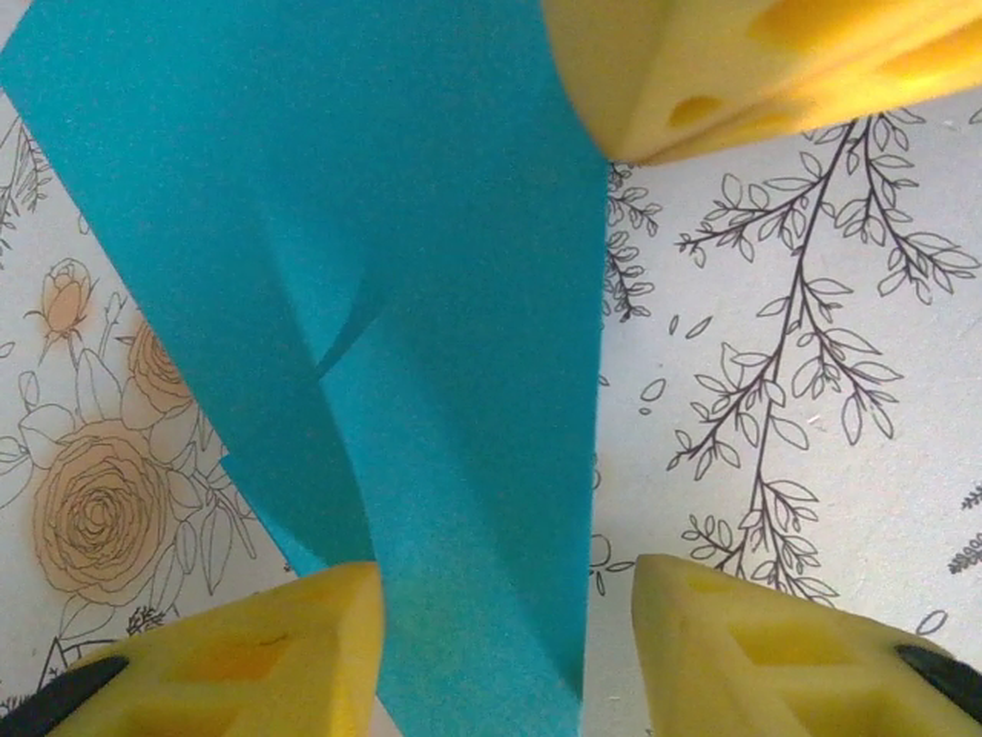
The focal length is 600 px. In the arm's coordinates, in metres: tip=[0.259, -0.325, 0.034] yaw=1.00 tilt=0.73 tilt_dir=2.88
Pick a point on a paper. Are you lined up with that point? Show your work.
Paper: pixel (445, 353)
Going straight down, the gripper lands at: (528, 578)
Offset right in the image ≈ -0.015 m
Offset up in the image ≈ 0.042 m
Image right, in the arm's axes = (cos(yaw), sin(yaw)) = (cos(1.00), sin(1.00)) = (0.540, 0.841)
Image up, in the arm's axes = (-sin(yaw), cos(yaw)) = (-0.841, 0.540)
Move = offset right × image right + offset up × image up = -0.015 × (0.540, 0.841) + 0.042 × (-0.841, 0.540) = (-0.043, 0.010) m
Goal = tip + move = (0.259, -0.325) + (-0.043, 0.010) = (0.216, -0.315) m
Distance to move = √((-0.043)² + 0.010²) = 0.044 m
Lined up (within 0.02 m)? 0.044 ≥ 0.02, so no
